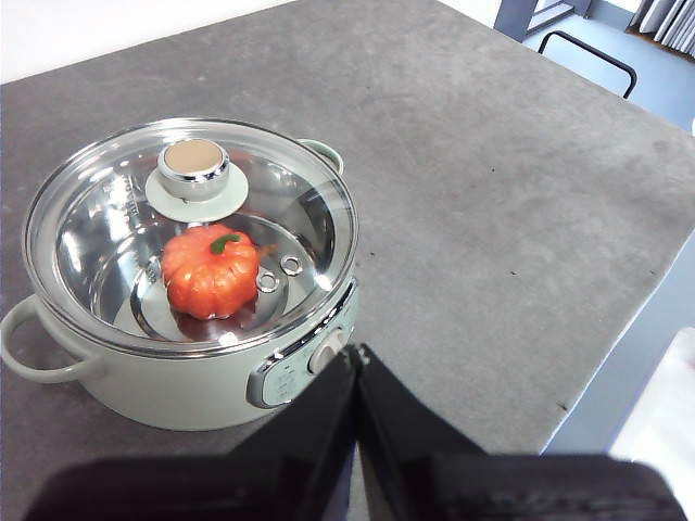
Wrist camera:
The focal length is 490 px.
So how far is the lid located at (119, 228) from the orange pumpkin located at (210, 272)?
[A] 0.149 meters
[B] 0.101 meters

B

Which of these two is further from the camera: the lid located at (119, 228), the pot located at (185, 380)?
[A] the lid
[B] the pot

A

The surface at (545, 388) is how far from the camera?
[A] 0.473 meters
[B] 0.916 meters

A

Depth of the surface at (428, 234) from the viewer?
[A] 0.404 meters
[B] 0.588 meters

B

